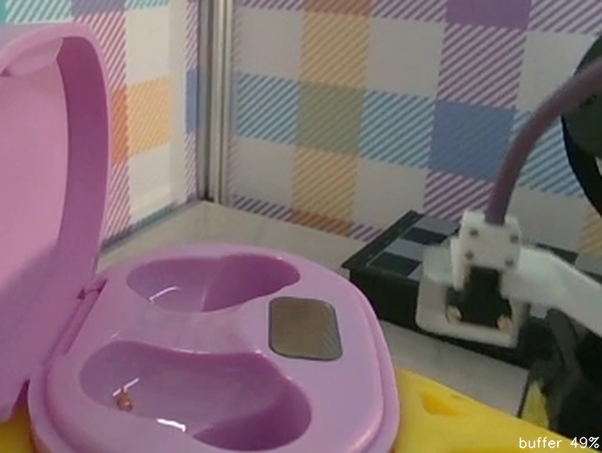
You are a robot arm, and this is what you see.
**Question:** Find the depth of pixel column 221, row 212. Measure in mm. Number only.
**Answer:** 892

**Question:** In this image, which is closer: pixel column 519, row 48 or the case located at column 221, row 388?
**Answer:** case located at column 221, row 388

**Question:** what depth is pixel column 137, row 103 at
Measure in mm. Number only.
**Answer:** 812

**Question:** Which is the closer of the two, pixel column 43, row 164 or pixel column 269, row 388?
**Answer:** pixel column 269, row 388

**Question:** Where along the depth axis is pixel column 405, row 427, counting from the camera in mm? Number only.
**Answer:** 84

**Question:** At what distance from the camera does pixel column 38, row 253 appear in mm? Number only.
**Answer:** 106

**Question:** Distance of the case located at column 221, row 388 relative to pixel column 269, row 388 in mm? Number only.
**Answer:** 6

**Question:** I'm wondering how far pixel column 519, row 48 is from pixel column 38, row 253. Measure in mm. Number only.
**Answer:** 751

